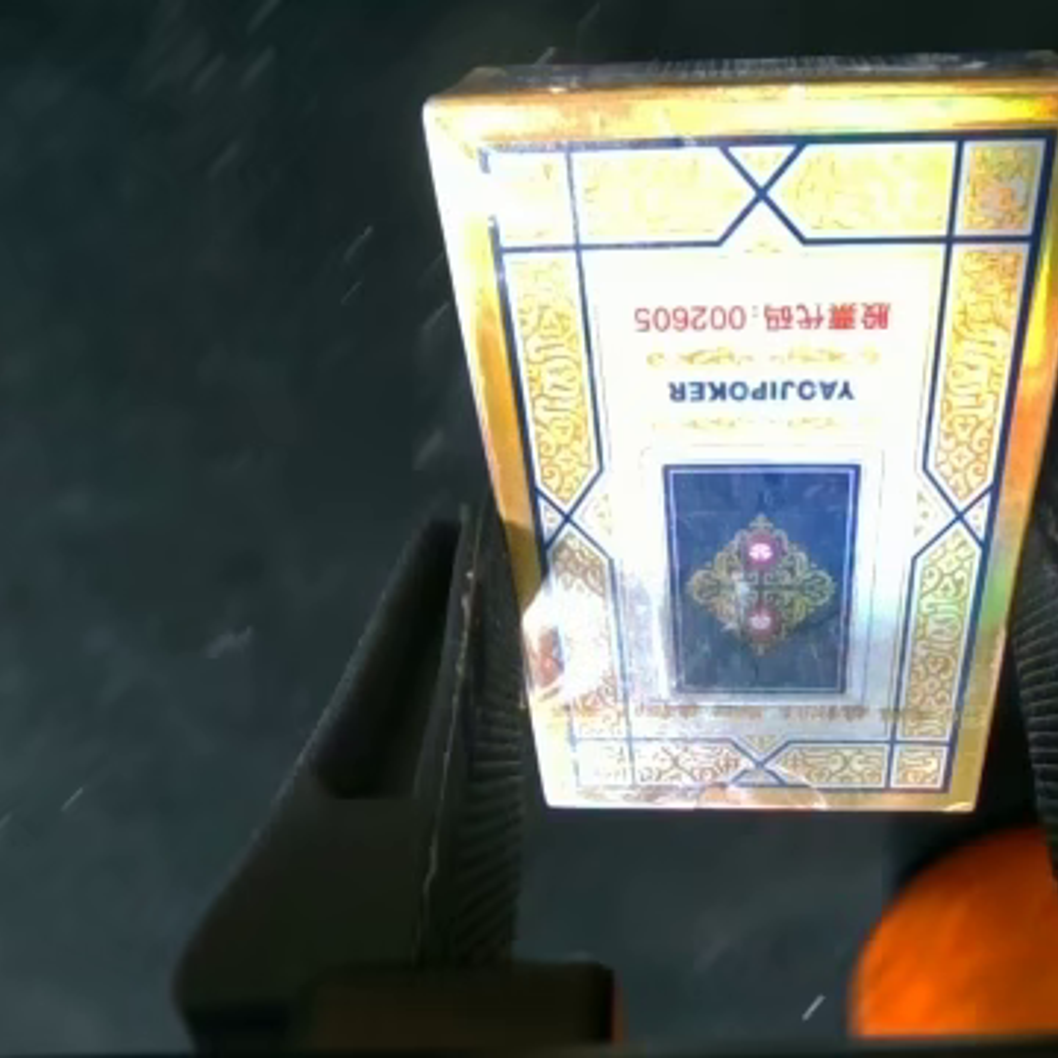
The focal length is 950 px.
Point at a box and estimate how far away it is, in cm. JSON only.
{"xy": [765, 442], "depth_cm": 10.3}
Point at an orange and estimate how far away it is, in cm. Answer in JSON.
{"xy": [974, 938], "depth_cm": 14.0}
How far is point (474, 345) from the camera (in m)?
0.099
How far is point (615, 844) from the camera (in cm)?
18.1
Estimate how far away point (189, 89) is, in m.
0.108
